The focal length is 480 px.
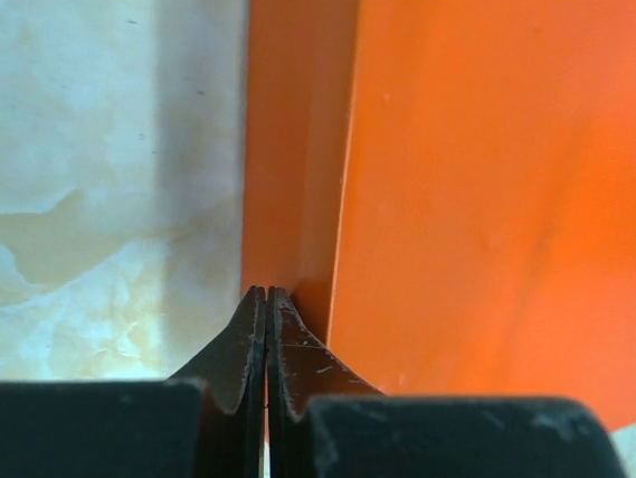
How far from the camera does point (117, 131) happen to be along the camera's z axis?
141 millimetres

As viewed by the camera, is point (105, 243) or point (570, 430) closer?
point (570, 430)

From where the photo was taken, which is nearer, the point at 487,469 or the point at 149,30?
the point at 487,469

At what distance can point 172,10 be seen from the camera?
5.44 inches

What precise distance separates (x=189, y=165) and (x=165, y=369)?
0.079 metres

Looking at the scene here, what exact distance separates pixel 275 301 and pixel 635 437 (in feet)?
1.514

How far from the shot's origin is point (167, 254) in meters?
0.164

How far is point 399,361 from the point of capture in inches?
7.09

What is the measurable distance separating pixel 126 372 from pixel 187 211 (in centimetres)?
6.4

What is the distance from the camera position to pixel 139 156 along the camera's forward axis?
0.147m

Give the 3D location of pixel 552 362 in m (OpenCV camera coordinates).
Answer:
(0.103, 0.054, 0.224)

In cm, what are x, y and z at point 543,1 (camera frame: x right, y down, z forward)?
(7.9, -8.3, 17.7)

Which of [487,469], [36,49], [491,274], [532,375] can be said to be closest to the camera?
[487,469]

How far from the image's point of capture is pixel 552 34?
0.181 metres

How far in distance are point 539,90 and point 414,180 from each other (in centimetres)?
6.2

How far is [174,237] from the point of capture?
16.3 centimetres

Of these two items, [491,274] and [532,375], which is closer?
[491,274]

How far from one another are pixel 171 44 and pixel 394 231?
9.3cm

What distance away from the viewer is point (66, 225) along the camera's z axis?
0.468 feet

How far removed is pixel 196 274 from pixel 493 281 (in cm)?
11.3

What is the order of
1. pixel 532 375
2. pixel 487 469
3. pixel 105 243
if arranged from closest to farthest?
pixel 487 469
pixel 105 243
pixel 532 375

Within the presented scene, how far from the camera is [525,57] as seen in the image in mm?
179

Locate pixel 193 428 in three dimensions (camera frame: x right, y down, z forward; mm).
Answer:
(-9, 13, 33)
